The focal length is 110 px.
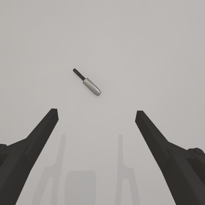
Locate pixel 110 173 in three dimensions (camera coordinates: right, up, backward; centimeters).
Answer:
(1.5, -13.3, -21.3)

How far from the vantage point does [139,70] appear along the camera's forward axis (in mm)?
216

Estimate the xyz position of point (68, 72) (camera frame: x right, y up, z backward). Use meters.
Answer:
(-0.066, 0.059, -0.216)

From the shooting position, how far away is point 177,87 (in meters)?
0.215

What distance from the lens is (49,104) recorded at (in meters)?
0.215

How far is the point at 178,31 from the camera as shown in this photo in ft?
0.710

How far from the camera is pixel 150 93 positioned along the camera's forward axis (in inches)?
8.46

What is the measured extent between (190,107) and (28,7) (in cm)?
36.5

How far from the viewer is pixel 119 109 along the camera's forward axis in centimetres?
21.5

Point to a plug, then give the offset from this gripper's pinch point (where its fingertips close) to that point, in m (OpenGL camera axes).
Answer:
(88,83), offset (-0.019, 0.048, -0.076)

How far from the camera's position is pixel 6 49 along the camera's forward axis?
0.216 metres

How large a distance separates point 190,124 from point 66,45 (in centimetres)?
27.3

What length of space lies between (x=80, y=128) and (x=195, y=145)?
8.25 inches

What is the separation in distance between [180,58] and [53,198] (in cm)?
35.4

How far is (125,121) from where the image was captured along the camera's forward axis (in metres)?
0.214
